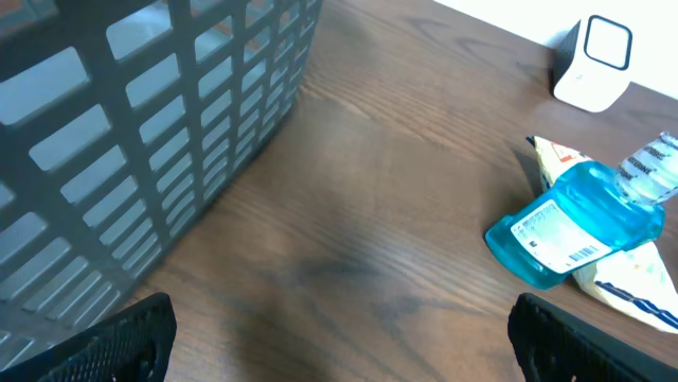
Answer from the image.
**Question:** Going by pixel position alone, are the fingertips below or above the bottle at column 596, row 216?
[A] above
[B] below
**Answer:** B

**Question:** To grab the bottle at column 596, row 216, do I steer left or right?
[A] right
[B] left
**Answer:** A

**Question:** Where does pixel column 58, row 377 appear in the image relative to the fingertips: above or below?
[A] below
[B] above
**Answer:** A

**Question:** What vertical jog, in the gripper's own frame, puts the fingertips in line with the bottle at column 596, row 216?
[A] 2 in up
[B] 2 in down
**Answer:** B

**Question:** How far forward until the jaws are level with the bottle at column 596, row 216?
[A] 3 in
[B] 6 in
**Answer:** B

